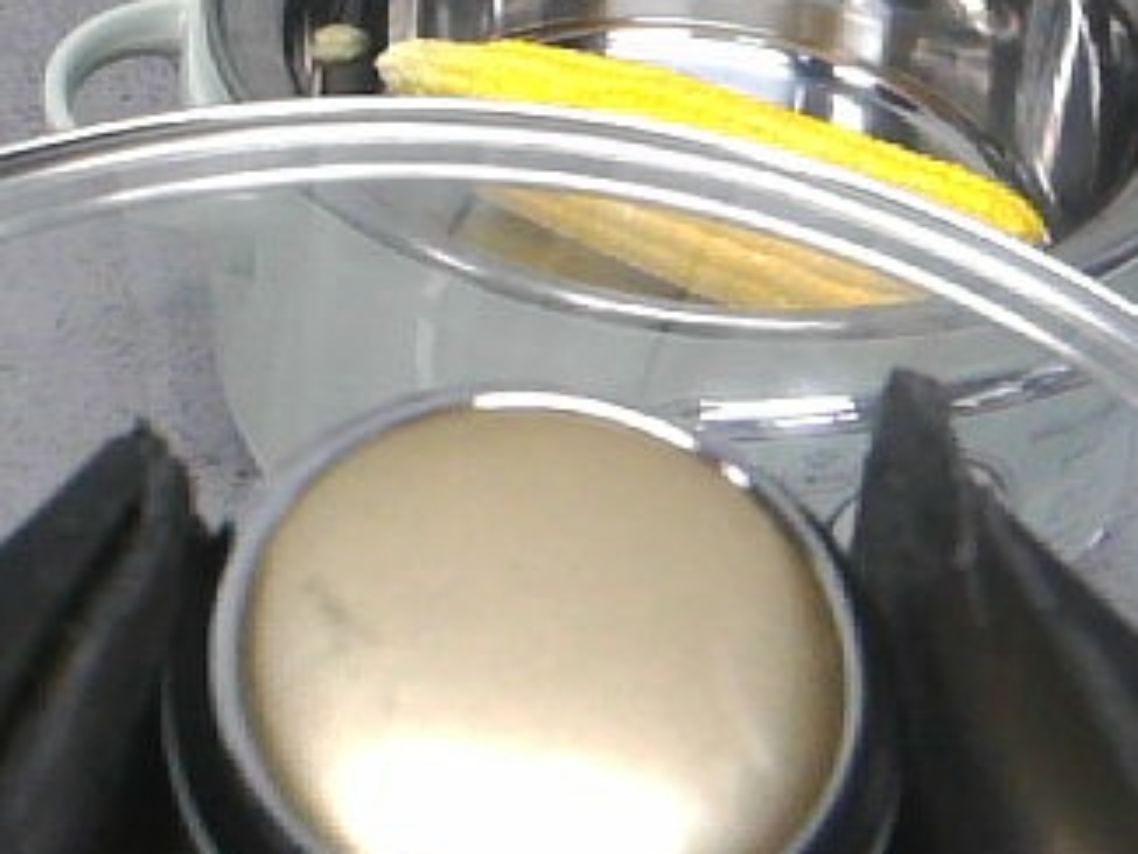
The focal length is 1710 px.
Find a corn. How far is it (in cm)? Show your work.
Pixel: (540, 71)
Opposite edges: (389, 47), (1016, 193)
Span in the image = √((1016 − 389)² + (193 − 47)²) = 644 px
Physical span ≈ 16.8 cm
Distance = focal length × physical span / span in the image = 1710 × 16.8 / 644 = 44.6 cm
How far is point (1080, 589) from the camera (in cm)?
9.5
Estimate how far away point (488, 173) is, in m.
0.206
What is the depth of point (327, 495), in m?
0.107
